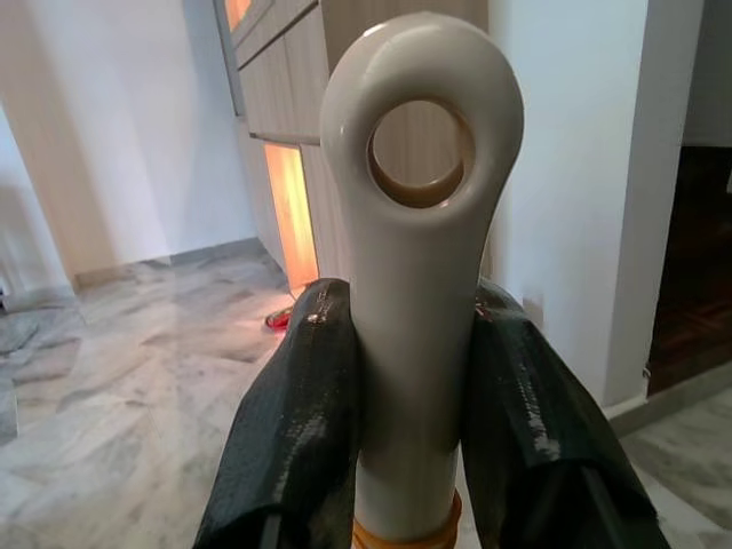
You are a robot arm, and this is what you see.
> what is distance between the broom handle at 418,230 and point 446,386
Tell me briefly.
It's about 2.8 cm.
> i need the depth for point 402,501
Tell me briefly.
It's roughly 8.8 cm from the lens.
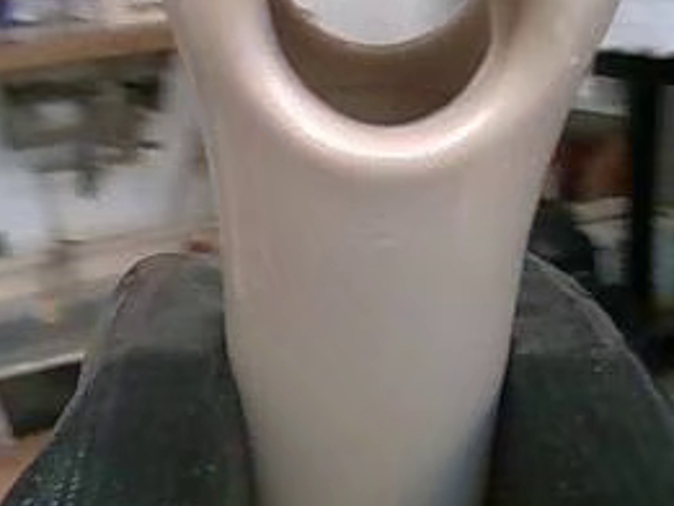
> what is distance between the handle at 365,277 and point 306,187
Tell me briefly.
It's about 0.7 cm.
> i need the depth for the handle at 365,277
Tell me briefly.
It's roughly 6.5 cm from the lens.
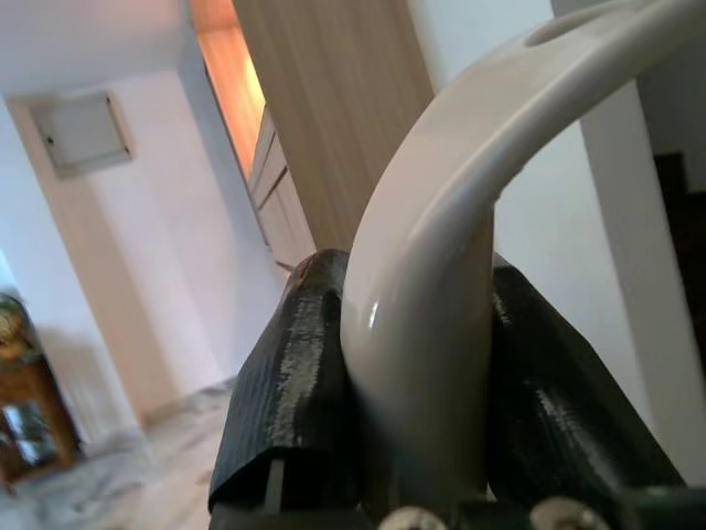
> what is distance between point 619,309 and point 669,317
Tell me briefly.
It's about 9.5 cm.
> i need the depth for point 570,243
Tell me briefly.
It's roughly 91.0 cm from the lens.
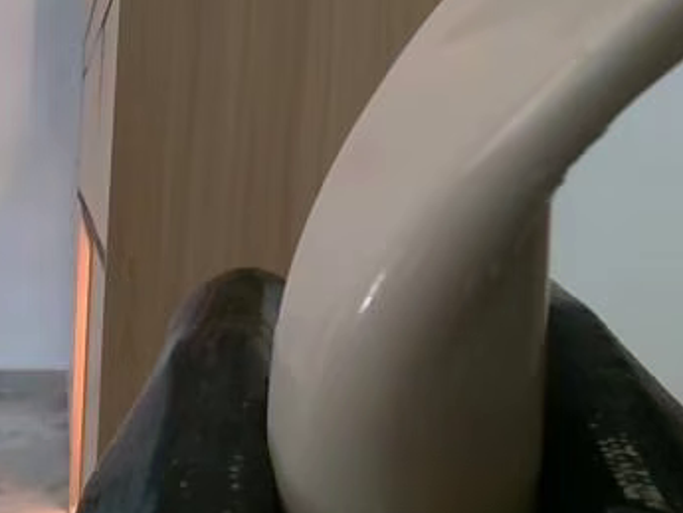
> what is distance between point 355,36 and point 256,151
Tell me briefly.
It's about 16.3 cm.
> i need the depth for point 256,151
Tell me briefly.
It's roughly 84.5 cm from the lens.
